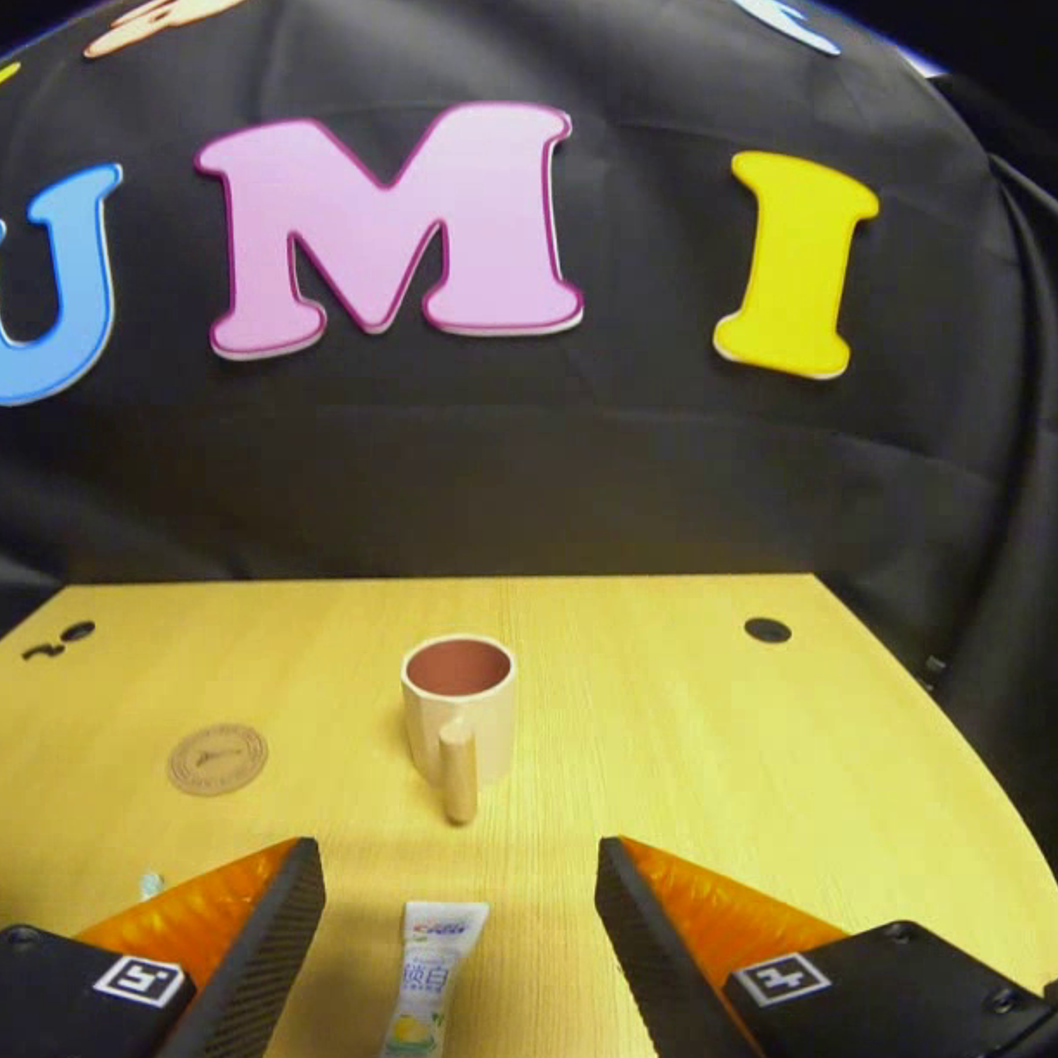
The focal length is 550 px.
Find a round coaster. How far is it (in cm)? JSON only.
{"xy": [220, 754], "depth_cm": 42.8}
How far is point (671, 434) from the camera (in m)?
0.53
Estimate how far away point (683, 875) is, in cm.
11.2
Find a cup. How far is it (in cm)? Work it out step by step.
Pixel: (458, 668)
Edge pixels: (407, 728), (512, 728)
Apparent size = 512 - 407 = 105 px
True size ≈ 7.1 cm
Depth = focal length · true size / apparent size = 550 · 7.1 / 105 = 37.2 cm
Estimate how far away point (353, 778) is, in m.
0.40
